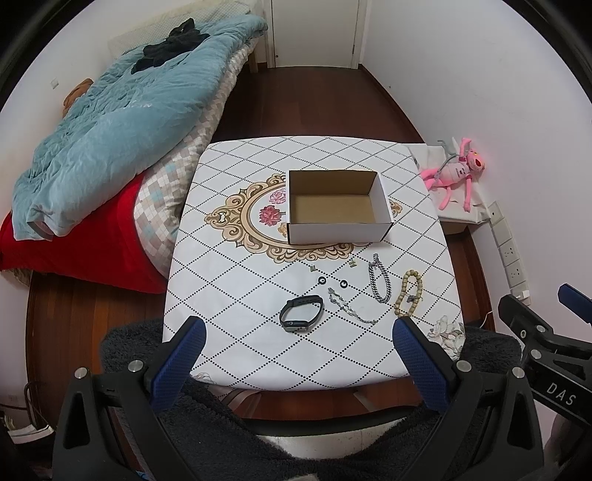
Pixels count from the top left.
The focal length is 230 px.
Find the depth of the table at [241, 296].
37.0 cm
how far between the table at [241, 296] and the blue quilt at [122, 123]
50.8 cm
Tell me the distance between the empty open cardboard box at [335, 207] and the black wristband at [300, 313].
21.7 cm
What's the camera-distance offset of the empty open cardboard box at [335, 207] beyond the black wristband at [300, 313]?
8.3 cm
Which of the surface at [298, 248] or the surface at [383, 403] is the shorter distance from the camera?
the surface at [298, 248]
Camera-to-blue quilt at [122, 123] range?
36.0 cm
